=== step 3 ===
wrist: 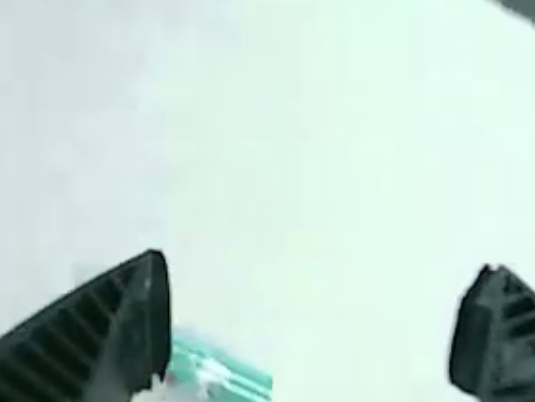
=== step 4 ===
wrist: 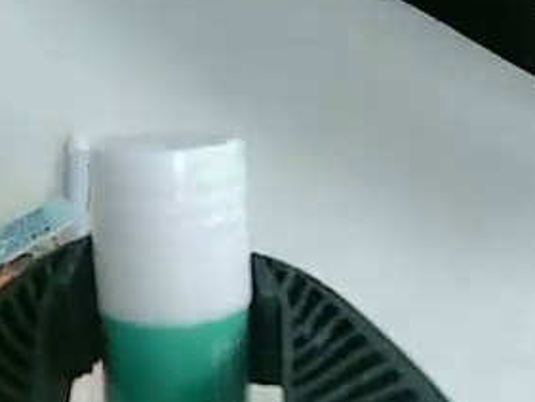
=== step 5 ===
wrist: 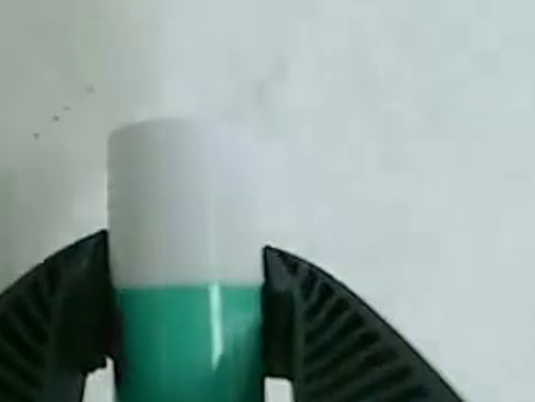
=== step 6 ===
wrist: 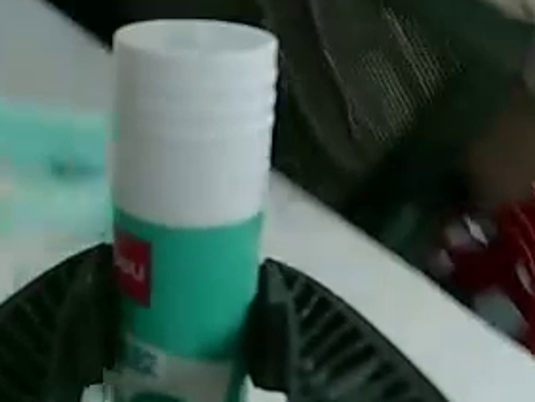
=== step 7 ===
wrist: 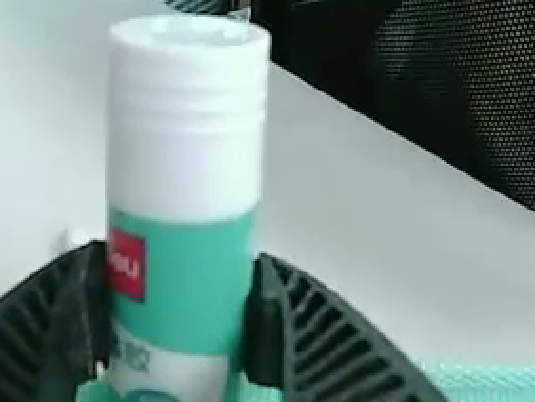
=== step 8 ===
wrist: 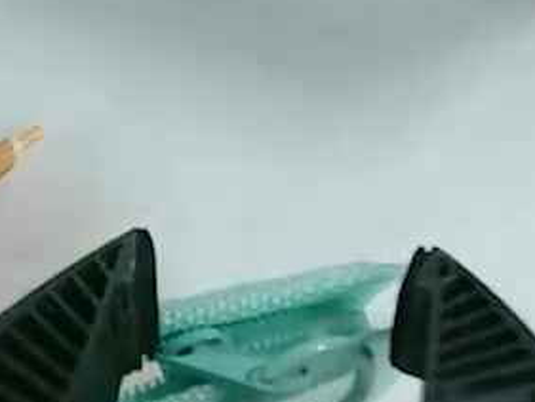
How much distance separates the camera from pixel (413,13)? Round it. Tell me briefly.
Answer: The picture puts pixel (413,13) at a depth of 36 centimeters.
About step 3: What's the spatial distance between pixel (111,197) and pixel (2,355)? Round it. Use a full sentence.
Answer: The vector from pixel (111,197) to pixel (2,355) has a length of 24 centimeters.
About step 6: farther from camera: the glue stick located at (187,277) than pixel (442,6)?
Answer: no
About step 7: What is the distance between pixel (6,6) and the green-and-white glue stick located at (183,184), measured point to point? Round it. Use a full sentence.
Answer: Measured point to point, pixel (6,6) and the green-and-white glue stick located at (183,184) are 44 centimeters apart.
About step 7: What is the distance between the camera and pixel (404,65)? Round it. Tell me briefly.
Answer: Pixel (404,65) appears at a camera distance of 53 centimeters.
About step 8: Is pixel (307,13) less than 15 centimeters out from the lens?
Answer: no
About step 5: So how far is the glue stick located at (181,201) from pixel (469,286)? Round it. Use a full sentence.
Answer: Pixel (469,286) lies at a distance from the glue stick located at (181,201) of about 9 centimeters.
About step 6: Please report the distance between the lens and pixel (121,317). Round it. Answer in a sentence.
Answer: The distance from the camera to pixel (121,317) comes out to 13 centimeters.
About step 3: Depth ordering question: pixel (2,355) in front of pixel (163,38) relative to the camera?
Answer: yes
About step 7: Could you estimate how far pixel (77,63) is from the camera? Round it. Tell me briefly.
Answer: Looking through the camera, pixel (77,63) is about 49 centimeters away.
